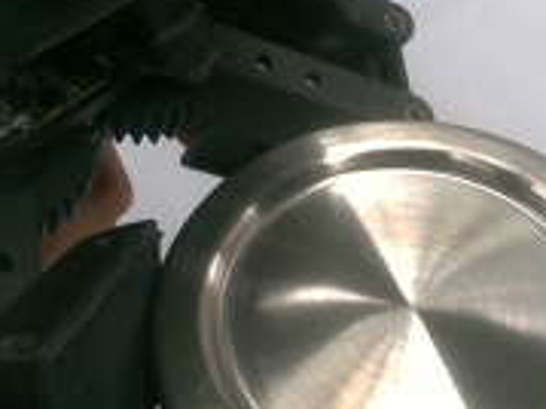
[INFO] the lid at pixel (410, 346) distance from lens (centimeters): 8
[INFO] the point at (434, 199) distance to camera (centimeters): 9
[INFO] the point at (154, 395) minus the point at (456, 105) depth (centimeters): -26
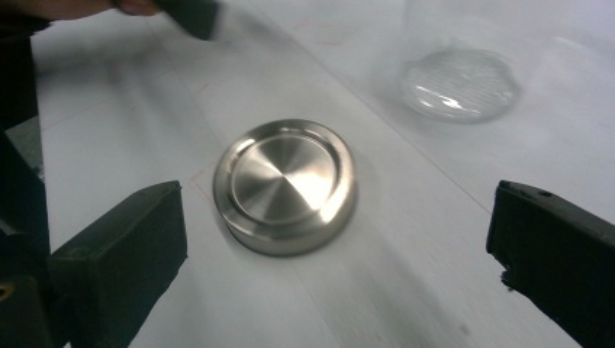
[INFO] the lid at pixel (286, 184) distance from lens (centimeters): 15
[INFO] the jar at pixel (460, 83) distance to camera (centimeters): 20
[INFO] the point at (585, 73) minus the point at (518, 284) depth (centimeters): 12
